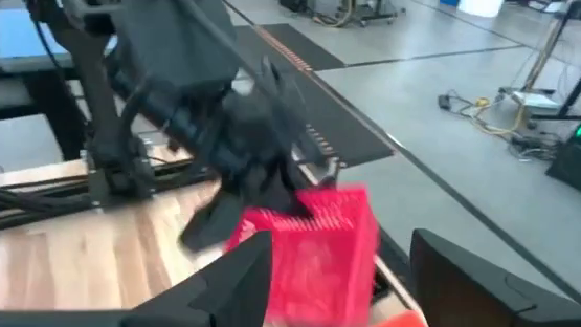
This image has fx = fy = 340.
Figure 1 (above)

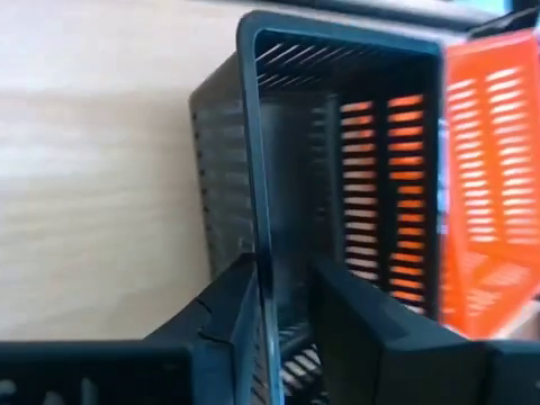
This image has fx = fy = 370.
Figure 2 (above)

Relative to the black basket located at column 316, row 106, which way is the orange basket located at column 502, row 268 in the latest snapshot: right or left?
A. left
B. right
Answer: B. right
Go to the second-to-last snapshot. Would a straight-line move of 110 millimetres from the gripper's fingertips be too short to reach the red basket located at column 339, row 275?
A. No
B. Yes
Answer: B. Yes
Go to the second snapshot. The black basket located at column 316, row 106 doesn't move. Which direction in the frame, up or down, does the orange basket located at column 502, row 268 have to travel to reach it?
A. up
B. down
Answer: A. up
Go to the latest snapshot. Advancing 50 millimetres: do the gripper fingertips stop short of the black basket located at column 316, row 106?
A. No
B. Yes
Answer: B. Yes
